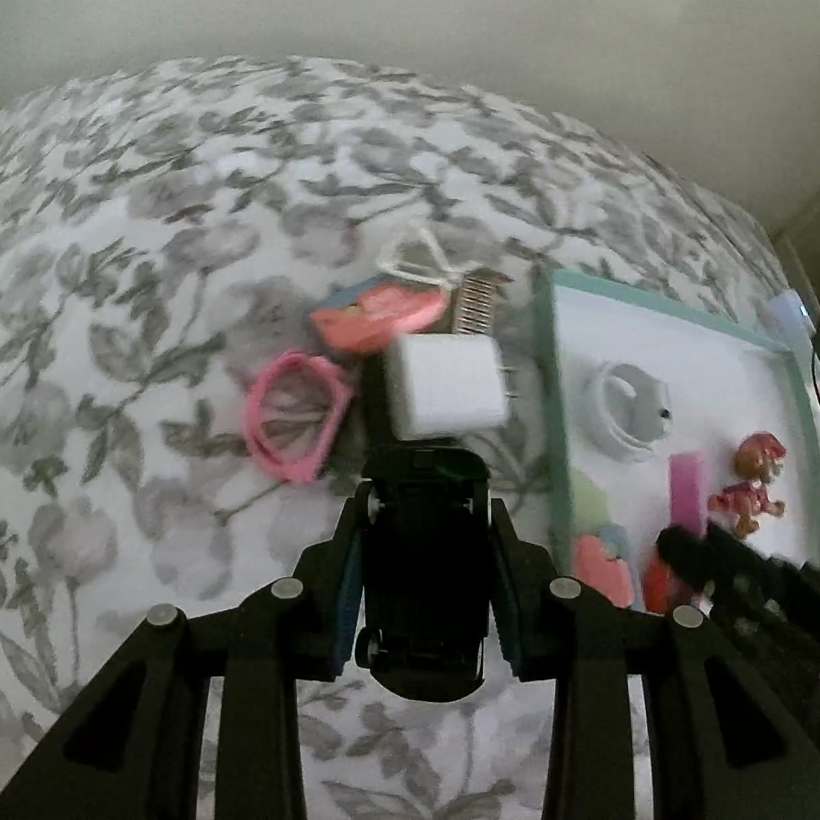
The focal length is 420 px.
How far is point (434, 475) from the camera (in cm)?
10.8
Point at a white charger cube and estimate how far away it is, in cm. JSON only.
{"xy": [446, 380], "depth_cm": 16.5}
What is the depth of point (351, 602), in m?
0.086
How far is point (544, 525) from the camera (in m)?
0.207
